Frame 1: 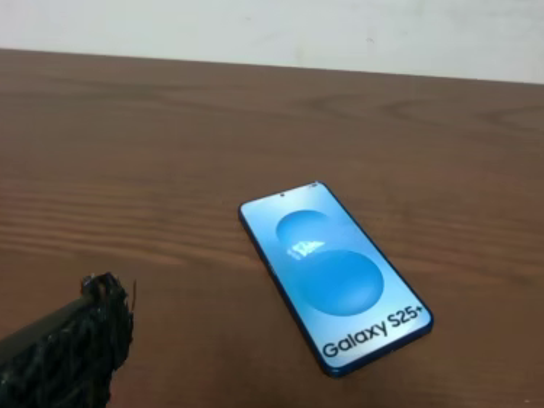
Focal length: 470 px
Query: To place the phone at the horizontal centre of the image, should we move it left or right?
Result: left
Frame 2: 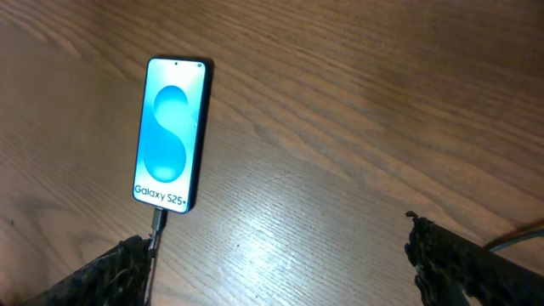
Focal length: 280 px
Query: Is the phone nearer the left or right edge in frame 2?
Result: left
